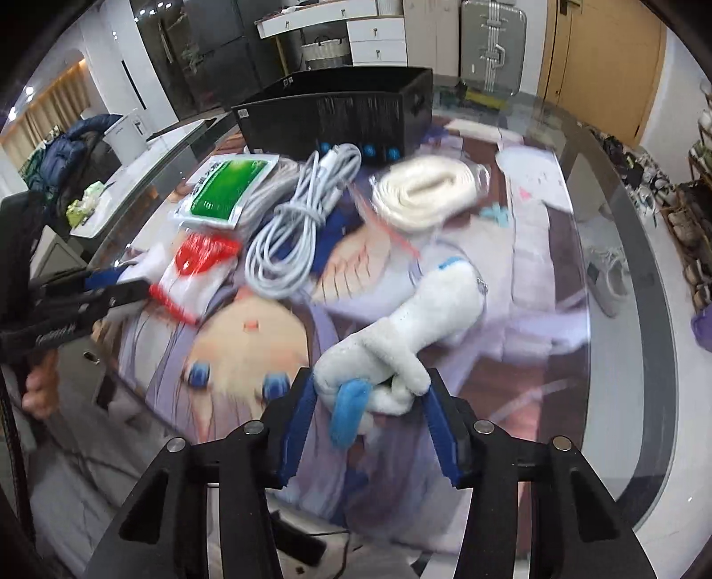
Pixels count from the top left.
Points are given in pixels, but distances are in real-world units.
**How far is pixel <547, 251> located from pixel <454, 399>?**
13.9 centimetres.

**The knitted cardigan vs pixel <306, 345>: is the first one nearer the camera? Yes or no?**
There isn't a knitted cardigan in this view.

**Next, the distance between pixel <363, 312> and pixel <550, 246>.**
14.3 centimetres.

